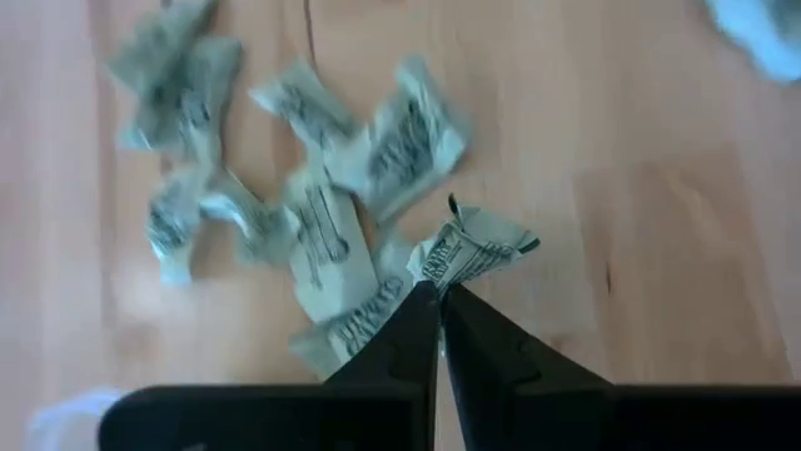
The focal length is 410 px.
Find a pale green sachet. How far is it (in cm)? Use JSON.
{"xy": [402, 155], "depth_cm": 13.8}
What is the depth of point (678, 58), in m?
0.120
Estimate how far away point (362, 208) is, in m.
0.147
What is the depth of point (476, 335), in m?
0.075
